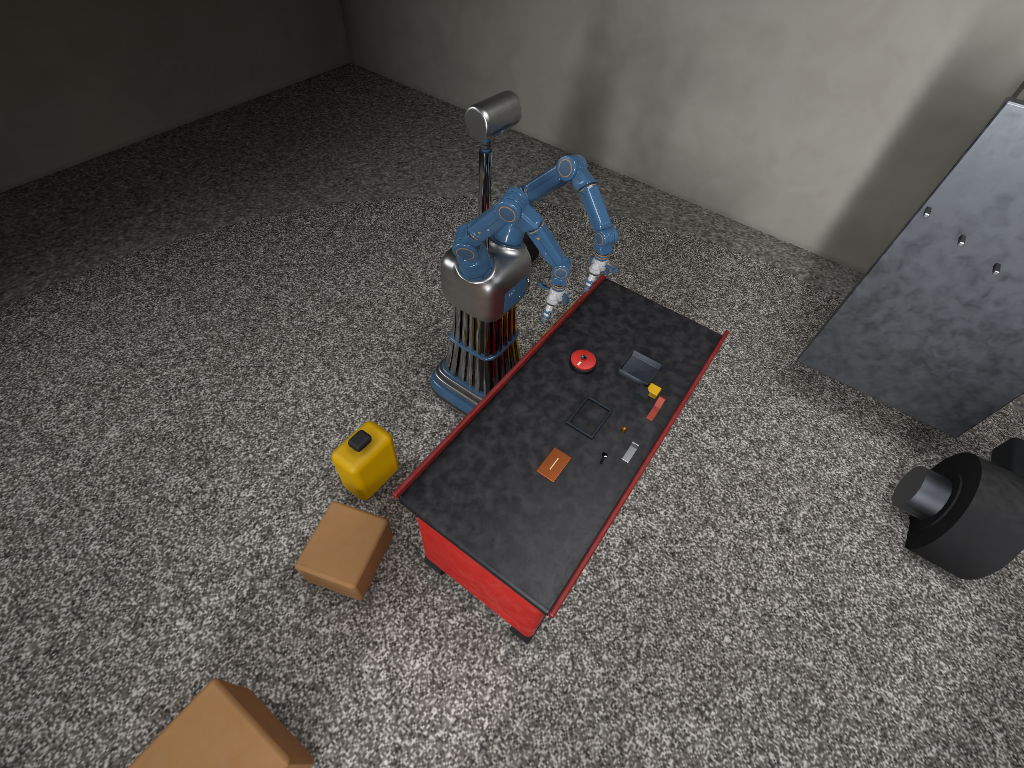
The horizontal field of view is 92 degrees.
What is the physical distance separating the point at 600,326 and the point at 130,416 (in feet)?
8.800

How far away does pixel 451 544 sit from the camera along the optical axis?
6.050ft

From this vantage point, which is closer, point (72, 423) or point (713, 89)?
point (72, 423)

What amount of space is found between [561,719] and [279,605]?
135.2cm

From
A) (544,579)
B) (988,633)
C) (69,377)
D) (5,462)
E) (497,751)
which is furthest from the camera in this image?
(69,377)

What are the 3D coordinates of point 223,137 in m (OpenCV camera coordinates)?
(-2.760, -2.359, 4.716)

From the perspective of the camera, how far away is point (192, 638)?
7.106ft

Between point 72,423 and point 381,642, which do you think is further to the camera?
point 72,423

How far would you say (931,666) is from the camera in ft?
7.527

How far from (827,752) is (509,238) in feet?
8.475

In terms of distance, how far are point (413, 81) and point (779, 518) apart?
5.669 metres

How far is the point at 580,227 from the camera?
421.2 cm

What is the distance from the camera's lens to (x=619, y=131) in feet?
14.888

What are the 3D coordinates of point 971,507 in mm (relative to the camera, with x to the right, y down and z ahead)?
(2178, 586, 2337)

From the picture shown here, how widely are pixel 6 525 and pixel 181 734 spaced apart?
1607mm

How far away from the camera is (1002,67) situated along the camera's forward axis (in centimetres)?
293.1

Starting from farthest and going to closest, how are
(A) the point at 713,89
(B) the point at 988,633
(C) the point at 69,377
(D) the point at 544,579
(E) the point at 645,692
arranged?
(A) the point at 713,89, (C) the point at 69,377, (B) the point at 988,633, (E) the point at 645,692, (D) the point at 544,579

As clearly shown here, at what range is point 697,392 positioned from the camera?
3.197m

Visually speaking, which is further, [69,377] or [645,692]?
[69,377]

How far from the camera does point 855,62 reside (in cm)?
329.7

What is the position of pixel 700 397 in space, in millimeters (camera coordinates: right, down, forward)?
(1214, 87, 3173)

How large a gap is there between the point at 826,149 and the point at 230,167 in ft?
16.191

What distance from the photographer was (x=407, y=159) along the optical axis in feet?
15.400
